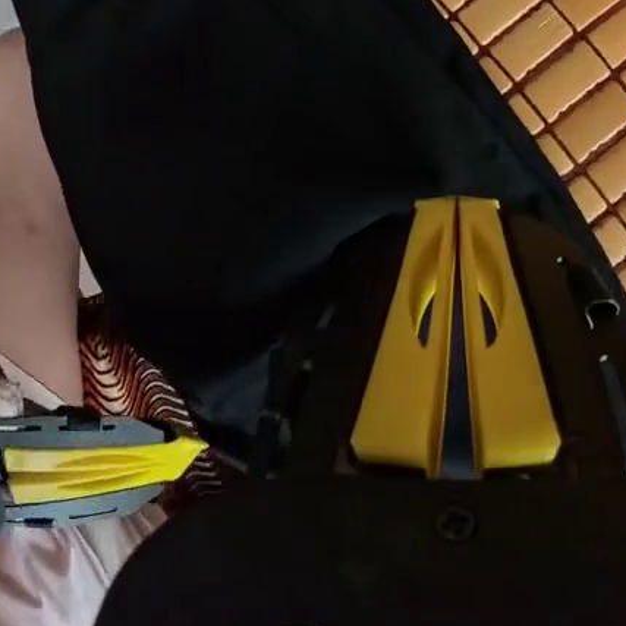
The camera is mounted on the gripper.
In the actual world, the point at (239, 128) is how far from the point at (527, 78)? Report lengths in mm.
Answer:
155
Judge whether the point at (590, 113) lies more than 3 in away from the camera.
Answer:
yes
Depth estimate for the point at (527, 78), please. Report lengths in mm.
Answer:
155
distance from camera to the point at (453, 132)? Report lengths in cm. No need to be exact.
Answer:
17
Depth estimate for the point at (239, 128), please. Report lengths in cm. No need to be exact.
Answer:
22
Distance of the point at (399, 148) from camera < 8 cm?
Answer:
no
